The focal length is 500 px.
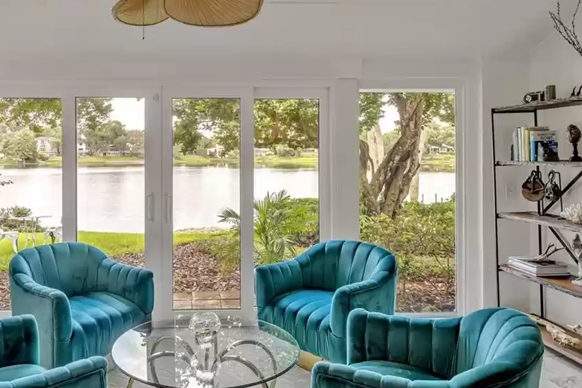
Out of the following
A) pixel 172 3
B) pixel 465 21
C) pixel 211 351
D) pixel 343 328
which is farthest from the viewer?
pixel 465 21

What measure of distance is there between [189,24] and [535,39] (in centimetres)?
299

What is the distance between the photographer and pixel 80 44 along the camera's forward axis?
3315 millimetres

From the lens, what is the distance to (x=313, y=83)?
12.9 feet

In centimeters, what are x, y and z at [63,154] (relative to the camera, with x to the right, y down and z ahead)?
(-175, -31, 359)

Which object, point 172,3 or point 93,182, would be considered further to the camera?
point 93,182

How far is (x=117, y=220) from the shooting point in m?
3.71

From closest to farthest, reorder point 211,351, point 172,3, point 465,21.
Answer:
point 172,3 → point 211,351 → point 465,21

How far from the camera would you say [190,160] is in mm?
3780

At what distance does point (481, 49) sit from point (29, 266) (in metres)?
3.56

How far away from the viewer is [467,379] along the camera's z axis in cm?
180

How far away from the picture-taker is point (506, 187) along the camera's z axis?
13.7 ft

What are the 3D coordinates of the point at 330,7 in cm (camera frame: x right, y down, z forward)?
(23, -120, 322)

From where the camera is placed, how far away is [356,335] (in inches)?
99.9

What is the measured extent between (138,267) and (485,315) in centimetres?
224

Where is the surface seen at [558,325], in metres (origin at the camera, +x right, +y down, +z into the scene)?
(1.78, 0.88, 3.92)

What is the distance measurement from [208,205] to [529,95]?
2354 millimetres

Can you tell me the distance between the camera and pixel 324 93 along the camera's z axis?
3977 mm

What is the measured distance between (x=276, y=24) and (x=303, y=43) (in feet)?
1.11

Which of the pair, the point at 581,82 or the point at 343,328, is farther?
the point at 581,82

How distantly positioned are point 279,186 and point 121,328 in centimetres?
161

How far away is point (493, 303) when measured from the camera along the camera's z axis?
168 inches
